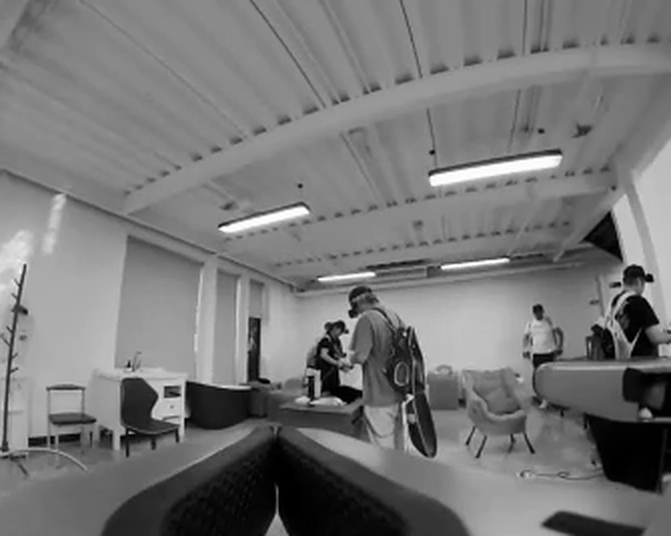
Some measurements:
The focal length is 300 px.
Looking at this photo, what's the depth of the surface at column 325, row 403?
around 6.8 ft
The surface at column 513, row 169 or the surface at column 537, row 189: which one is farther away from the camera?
the surface at column 537, row 189
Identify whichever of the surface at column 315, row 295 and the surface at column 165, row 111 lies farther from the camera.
the surface at column 315, row 295
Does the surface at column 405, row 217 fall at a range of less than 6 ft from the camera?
no
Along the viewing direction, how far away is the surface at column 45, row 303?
around 7.0 ft
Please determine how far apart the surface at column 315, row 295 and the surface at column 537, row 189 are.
around 12.5 ft
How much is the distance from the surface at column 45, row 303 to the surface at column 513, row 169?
around 15.0 ft
